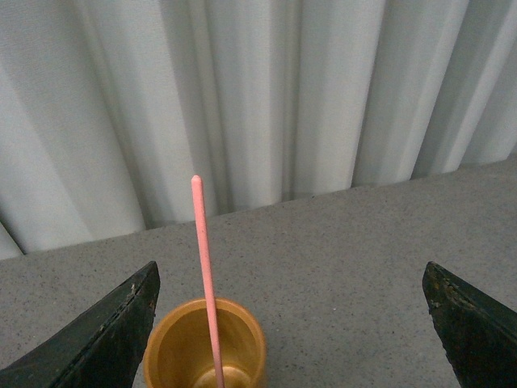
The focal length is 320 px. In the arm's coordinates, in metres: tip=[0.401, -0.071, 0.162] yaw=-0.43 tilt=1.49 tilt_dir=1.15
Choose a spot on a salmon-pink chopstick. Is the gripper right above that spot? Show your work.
Salmon-pink chopstick: at (198, 197)
Going straight down, the gripper lands: below the image
Gap right in the image ≈ -0.054 m
Gap up in the image ≈ 0.114 m
Image right, in the arm's axes = (cos(yaw), sin(yaw)) = (cos(-0.43), sin(-0.43)) = (0.909, -0.417)
Image up, in the arm's axes = (-sin(yaw), cos(yaw)) = (0.417, 0.909)
Move = gap right × image right + gap up × image up = -0.054 × (0.909, -0.417) + 0.114 × (0.417, 0.909) = (-0.002, 0.126) m
Goal = tip + move = (0.401, -0.071) + (-0.002, 0.126) = (0.399, 0.055) m
Length of the move = √((-0.002)² + 0.126²) = 0.126 m
Lined up (within 0.02 m)? 0.126 ≥ 0.02, so no
